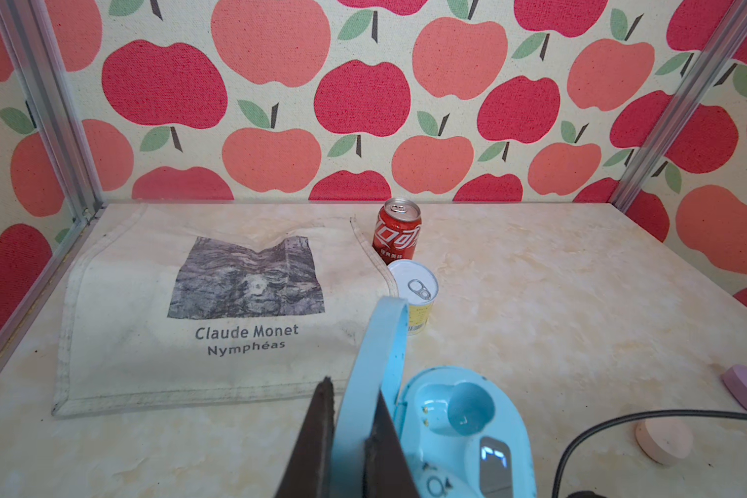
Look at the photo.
> I'm curious how long the pale pink oval case is. I need it in cm. Digits only.
5.9
> I want to know how far the pale pink oval case is from the camera. I need it in cm. Digits only.
35.7
